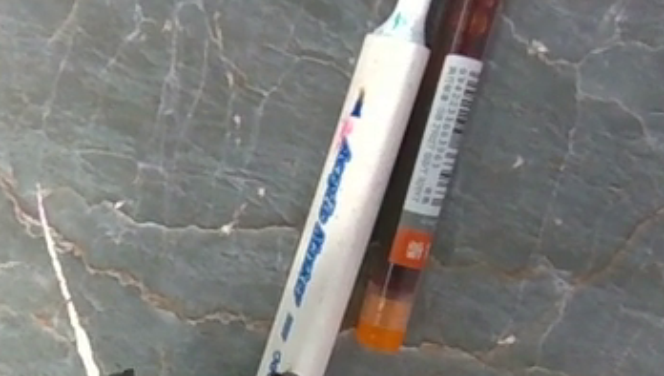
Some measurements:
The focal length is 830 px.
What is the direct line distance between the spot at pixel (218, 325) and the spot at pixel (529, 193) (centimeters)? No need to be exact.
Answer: 7 centimeters.
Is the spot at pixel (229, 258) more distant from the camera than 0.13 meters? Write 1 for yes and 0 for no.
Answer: 1
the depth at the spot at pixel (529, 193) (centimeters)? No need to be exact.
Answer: 17 centimeters.
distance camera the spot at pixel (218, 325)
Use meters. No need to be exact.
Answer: 0.17 meters.
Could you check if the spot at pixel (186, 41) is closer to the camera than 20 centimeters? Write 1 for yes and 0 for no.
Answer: 1
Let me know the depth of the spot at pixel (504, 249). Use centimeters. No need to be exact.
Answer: 17 centimeters.
